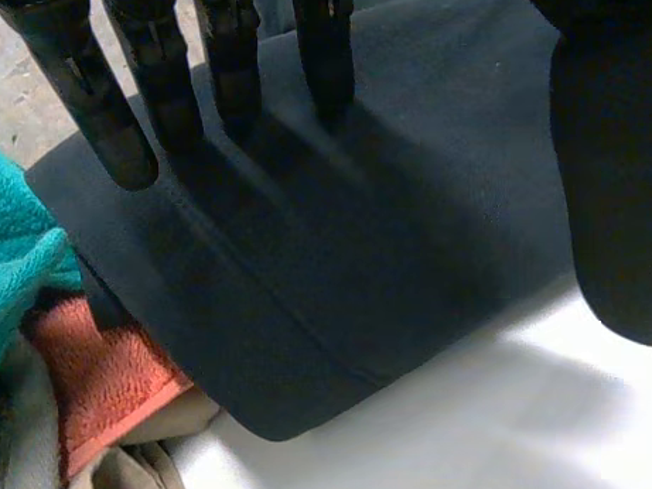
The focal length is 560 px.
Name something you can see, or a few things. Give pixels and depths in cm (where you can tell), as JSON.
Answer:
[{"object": "orange cloth", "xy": [105, 376], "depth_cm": 18.6}, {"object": "dark cloth", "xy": [344, 249]}]

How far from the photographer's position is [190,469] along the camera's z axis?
194mm

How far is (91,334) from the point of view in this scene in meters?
0.196

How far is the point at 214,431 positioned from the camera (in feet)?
0.665

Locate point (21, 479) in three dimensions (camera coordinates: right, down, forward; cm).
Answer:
(-8.9, 6.9, 15.8)

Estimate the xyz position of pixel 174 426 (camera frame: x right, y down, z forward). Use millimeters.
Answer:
(-54, 64, 193)

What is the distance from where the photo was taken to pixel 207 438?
0.201m

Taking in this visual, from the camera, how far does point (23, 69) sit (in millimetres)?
540

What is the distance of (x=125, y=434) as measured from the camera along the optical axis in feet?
0.569

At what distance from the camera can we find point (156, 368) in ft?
0.613

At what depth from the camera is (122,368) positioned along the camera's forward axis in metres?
0.188
